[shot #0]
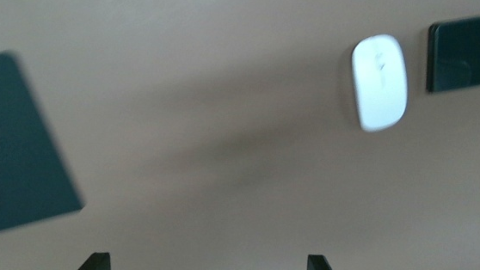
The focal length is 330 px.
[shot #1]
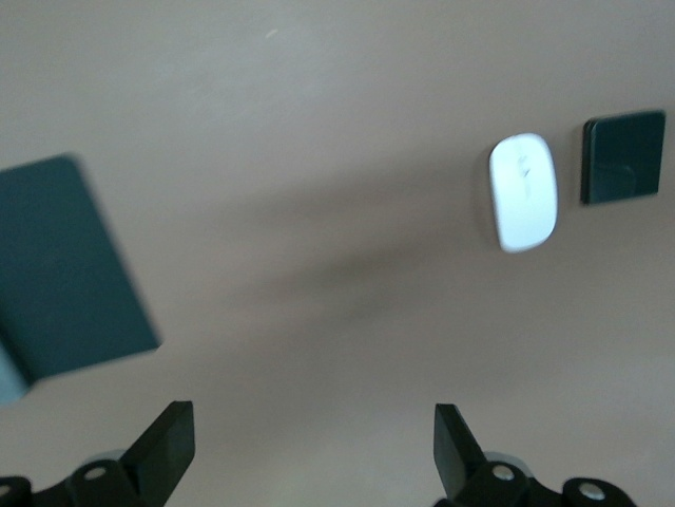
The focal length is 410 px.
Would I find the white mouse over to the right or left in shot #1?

right

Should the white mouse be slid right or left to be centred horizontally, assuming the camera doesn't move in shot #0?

left

